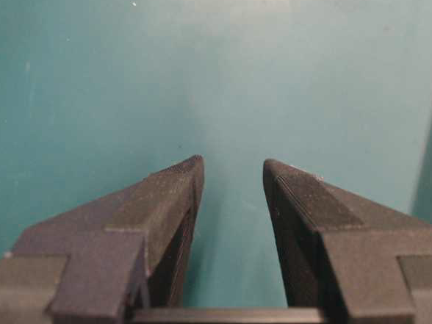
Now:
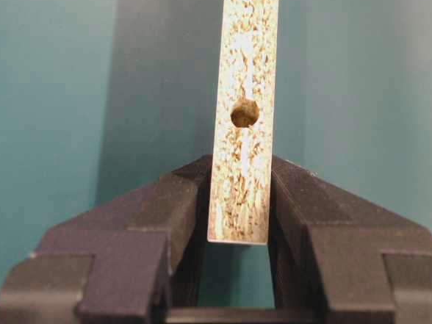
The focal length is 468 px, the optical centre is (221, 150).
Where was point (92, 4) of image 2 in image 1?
[404, 148]
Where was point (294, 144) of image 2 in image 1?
out of view
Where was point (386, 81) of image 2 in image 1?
out of view
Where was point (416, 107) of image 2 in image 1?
out of view
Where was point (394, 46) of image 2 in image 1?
out of view
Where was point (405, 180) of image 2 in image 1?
out of view
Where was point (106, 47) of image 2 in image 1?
[412, 191]
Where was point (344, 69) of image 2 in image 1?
out of view
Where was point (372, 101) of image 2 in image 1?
out of view
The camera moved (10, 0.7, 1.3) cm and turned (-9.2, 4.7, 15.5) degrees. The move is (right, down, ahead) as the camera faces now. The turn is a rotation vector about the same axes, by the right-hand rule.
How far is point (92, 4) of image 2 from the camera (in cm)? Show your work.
In image 1: (404, 148)
Lens distortion: small
Without the rotation = (404, 148) rotated by (9.2, -4.7, -15.5) degrees = (348, 30)
Parallax in x = 348 - 92 = 256 px
Pixels from centre = 348 - 221 = 127 px
Depth = (focal length · move right - pixels from centre · move ahead) / parallax = (468 · 10 - 127 · 1.3) / 256 = (4680 - 165.1) / 256 = 4514.9 / 256 = 17.6 cm
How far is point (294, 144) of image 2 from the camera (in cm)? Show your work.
In image 1: out of view, so can't triangulate
Depth by eye ≈ 17.0 cm
